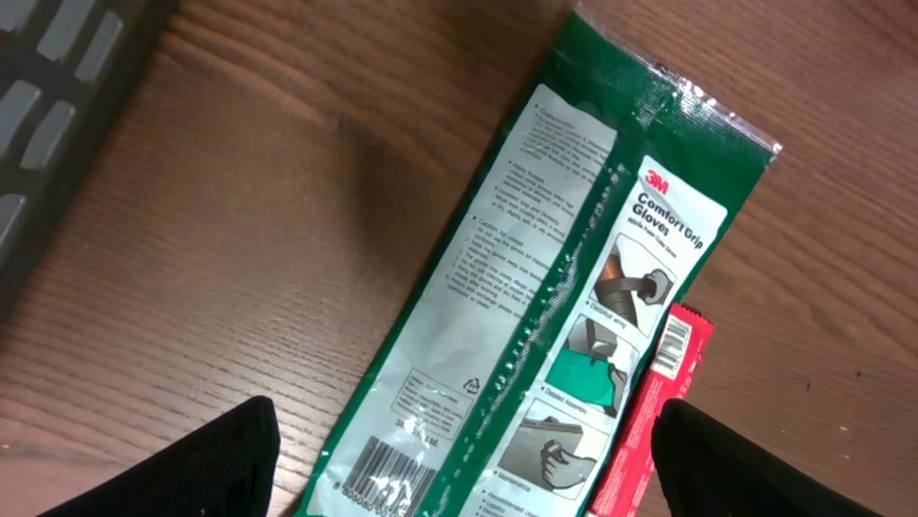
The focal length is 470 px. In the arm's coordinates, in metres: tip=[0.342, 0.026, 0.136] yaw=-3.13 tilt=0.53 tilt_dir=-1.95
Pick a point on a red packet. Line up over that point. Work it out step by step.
Red packet: pixel (690, 329)
Where the gripper would land: (402, 336)
Gap right in the image ≈ 0.161 m
Gap up in the image ≈ 0.000 m
Image right, in the arm's axes = (cos(yaw), sin(yaw)) = (cos(-3.13), sin(-3.13)) = (-1.000, -0.012)
Image up, in the arm's axes = (-sin(yaw), cos(yaw)) = (0.012, -1.000)
Move = gap right × image right + gap up × image up = 0.161 × (-1.000, -0.012) + 0.000 × (0.012, -1.000) = (-0.161, -0.002) m
Goal = tip + move = (0.342, 0.026) + (-0.161, -0.002) = (0.181, 0.024) m
Length of the move = √((-0.161)² + (-0.002)²) = 0.161 m
Lined up already (within 0.02 m)? 0.161 ≥ 0.02, so no
